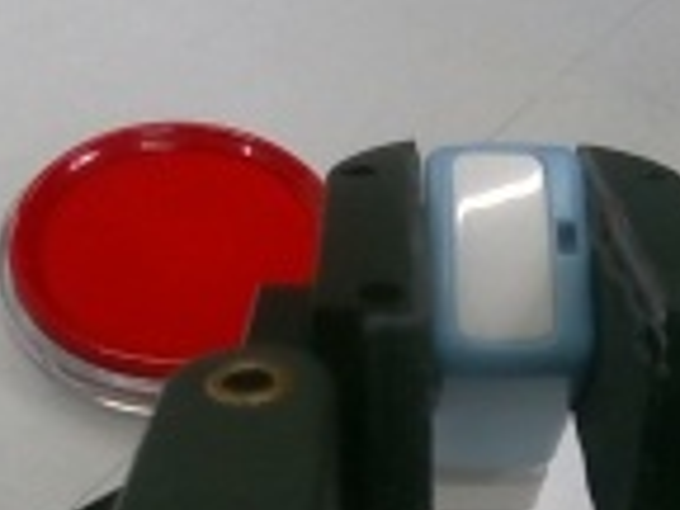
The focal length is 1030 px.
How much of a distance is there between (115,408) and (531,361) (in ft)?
0.47

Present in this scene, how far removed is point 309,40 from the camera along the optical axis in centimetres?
31.4

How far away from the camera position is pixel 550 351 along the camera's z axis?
98 millimetres

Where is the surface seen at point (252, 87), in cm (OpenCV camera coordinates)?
(-2.4, -4.7, 29.6)

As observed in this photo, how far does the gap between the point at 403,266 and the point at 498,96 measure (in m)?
0.23

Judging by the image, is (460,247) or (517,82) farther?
(517,82)

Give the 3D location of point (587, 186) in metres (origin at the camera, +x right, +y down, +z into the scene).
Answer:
(0.026, -0.007, 0.106)

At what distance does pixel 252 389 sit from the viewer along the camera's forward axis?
0.269 feet

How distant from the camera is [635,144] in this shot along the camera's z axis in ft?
0.98

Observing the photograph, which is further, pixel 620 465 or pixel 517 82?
pixel 517 82

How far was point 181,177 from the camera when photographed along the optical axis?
25.2 centimetres

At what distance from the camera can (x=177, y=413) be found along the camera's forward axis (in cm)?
7.6

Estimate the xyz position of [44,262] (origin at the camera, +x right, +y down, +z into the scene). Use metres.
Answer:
(-0.064, 0.002, 0.231)

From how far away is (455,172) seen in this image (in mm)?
106

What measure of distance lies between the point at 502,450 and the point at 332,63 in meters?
0.21

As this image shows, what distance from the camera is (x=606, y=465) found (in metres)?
0.09

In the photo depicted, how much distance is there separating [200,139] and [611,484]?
18.3cm

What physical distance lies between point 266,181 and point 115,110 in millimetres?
56

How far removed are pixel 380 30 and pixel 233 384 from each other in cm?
25.3

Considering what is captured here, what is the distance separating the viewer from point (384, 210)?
0.10 m
